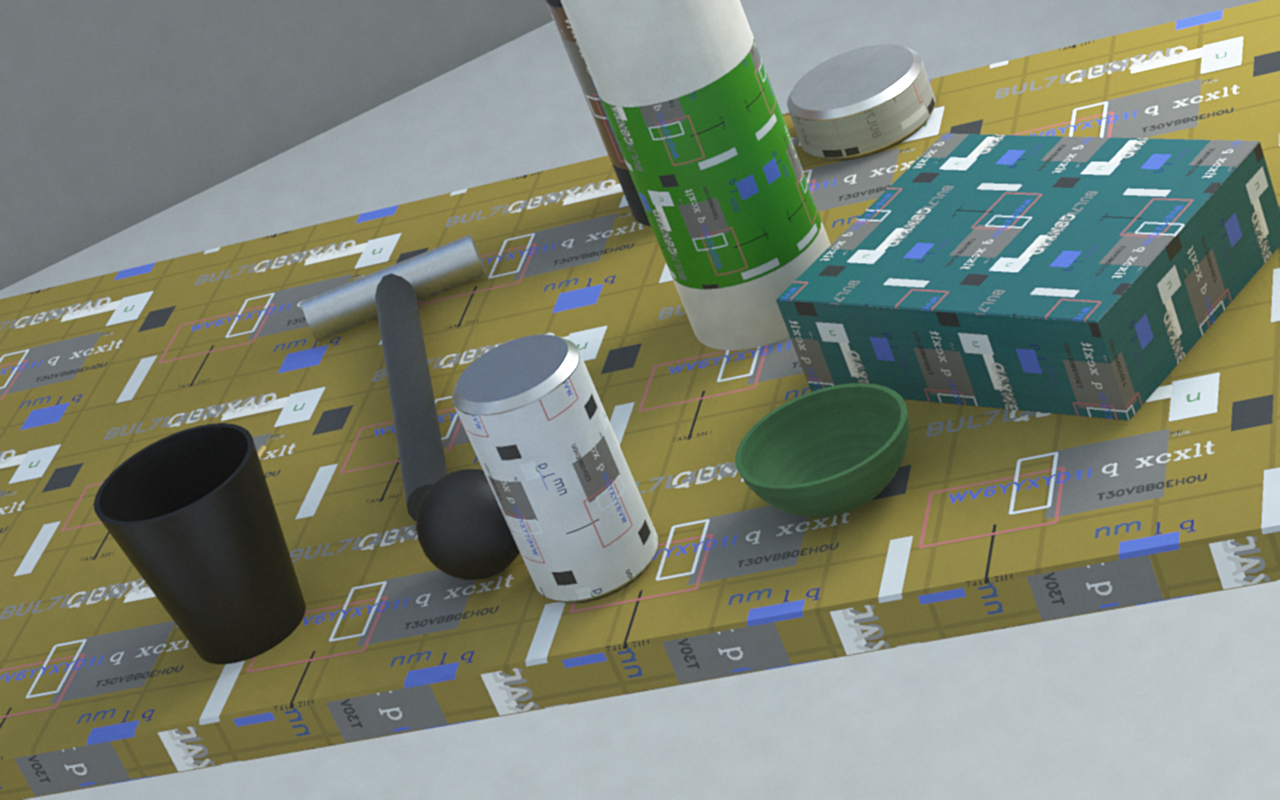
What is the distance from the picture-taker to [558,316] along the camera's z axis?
72.90 inches

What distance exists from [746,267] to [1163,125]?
26.2cm

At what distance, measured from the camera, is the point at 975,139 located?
1720mm

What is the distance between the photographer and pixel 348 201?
3.978m

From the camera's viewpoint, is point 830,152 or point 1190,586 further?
point 830,152

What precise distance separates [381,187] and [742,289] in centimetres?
230.2

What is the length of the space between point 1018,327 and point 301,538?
1.401ft

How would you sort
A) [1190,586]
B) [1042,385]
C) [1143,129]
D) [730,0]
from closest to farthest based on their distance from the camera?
[1190,586] < [1042,385] < [730,0] < [1143,129]

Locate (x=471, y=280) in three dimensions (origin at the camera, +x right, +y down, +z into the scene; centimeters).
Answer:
(-10.2, -7.2, 192.7)

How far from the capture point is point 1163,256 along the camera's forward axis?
155.1cm

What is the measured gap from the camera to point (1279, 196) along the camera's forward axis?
1674mm

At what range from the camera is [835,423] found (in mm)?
1600

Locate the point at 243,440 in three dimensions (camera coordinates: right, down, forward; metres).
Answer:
(-0.204, 0.021, 1.640)

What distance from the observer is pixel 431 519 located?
1602 mm

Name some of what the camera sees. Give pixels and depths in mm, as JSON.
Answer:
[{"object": "cup", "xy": [207, 542], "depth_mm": 1600}, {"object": "box", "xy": [1037, 271], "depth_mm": 1574}]

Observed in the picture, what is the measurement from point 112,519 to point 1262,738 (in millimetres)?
1158

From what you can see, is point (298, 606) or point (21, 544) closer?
point (298, 606)

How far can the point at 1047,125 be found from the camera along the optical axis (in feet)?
6.031
